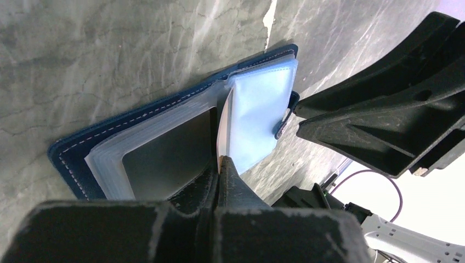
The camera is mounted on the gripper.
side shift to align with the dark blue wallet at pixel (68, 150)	57 mm to the left.
